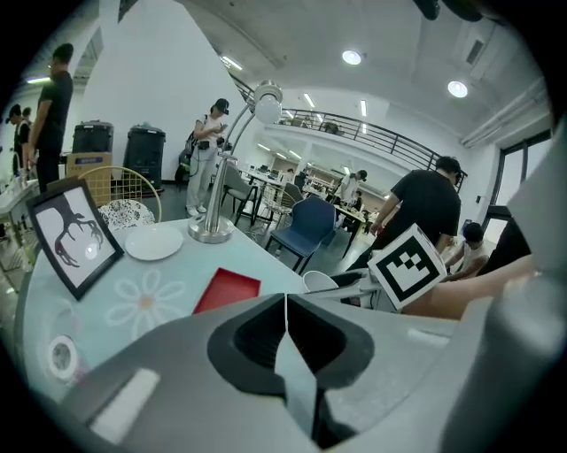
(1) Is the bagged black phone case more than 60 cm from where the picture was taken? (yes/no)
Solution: Bagged black phone case not visible.
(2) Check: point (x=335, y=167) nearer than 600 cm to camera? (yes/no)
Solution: Yes.
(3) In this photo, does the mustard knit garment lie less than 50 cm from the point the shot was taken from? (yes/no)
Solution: No mustard knit garment in view.
